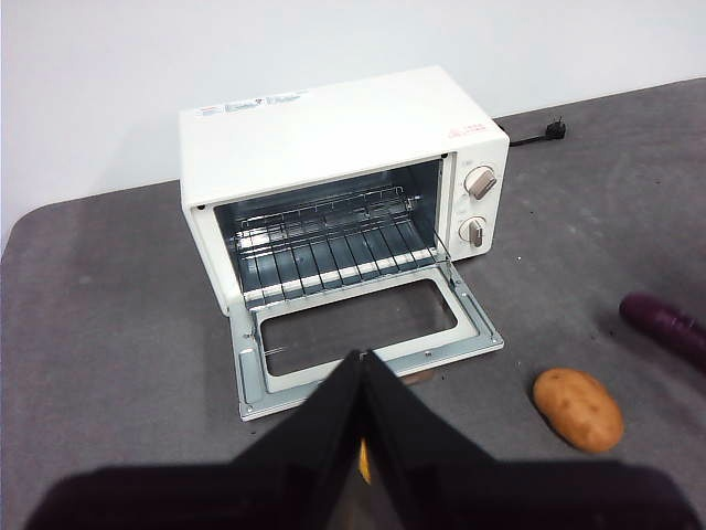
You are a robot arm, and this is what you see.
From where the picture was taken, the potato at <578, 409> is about 47.9 cm away.
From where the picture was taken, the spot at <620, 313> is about 62.0 cm away.
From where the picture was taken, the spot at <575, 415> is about 47.9 cm away.
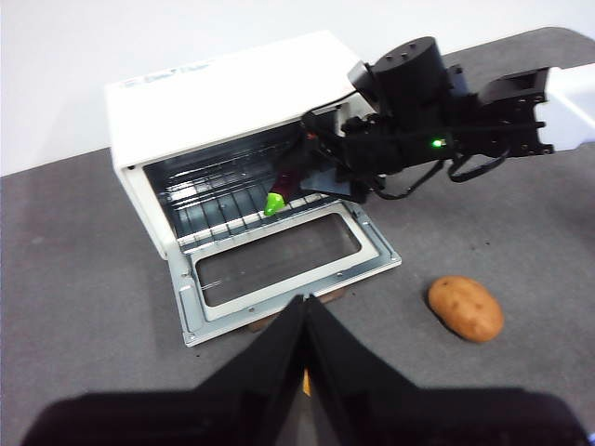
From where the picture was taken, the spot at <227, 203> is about 67.2 cm away.
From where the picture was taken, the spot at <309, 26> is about 84.6 cm away.
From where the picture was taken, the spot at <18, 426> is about 48.8 cm away.
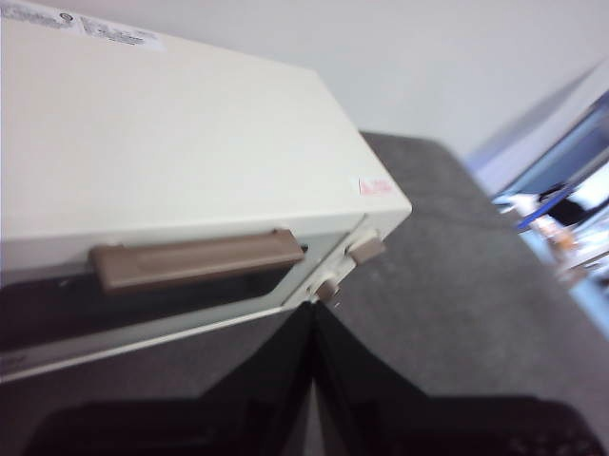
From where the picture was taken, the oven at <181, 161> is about 28.7 cm away.
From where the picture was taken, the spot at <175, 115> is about 31.6 cm away.
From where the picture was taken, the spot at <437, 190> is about 92.9 cm away.
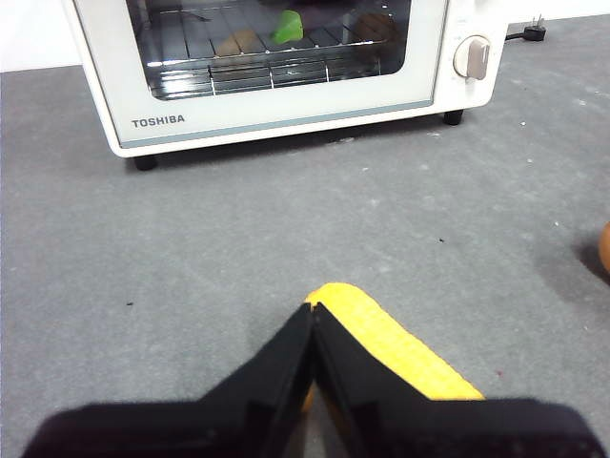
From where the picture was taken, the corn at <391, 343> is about 18.3 cm away.
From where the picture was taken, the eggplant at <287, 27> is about 35.1 cm away.
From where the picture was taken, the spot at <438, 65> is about 39.9 cm away.
